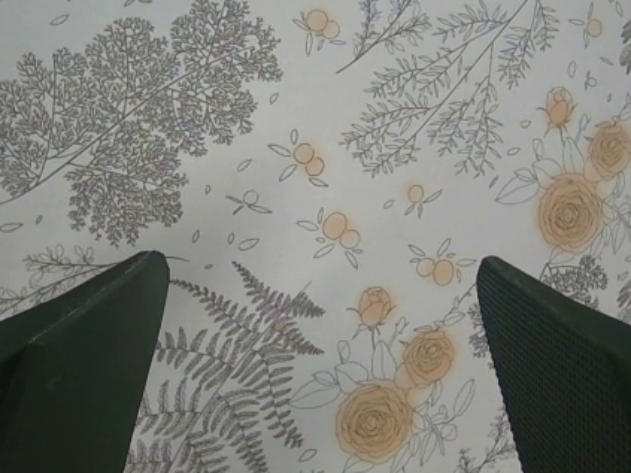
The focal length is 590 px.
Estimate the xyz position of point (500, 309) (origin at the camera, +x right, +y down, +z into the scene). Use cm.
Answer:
(4.1, 1.6, 13.1)

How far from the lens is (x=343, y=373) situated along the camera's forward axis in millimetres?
284

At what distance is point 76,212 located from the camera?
246mm

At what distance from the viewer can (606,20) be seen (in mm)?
296

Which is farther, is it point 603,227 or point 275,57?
point 603,227

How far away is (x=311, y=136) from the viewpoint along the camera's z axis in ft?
0.873

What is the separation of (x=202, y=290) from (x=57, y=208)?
70 mm

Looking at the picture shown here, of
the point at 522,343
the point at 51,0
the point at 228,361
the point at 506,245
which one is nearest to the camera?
the point at 522,343

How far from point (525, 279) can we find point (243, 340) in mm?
170

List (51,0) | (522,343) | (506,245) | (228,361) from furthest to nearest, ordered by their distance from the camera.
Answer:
(506,245) → (228,361) → (51,0) → (522,343)

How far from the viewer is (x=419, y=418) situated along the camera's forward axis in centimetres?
29.6

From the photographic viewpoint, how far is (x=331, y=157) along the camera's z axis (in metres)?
0.270

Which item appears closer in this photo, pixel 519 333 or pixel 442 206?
pixel 519 333

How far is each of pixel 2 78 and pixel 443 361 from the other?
0.779 feet

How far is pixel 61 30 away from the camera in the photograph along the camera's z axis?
23.6 cm

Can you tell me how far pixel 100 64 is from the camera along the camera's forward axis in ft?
0.791

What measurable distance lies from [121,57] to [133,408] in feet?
0.539

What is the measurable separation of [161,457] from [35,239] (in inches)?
4.36

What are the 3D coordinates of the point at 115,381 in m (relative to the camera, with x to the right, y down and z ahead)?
(-0.040, 0.029, 0.119)

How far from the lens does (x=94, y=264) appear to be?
0.251 meters

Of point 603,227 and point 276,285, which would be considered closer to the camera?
point 276,285

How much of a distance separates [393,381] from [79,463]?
20.5 centimetres

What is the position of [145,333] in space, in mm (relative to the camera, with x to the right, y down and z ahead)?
(-39, 22, 138)
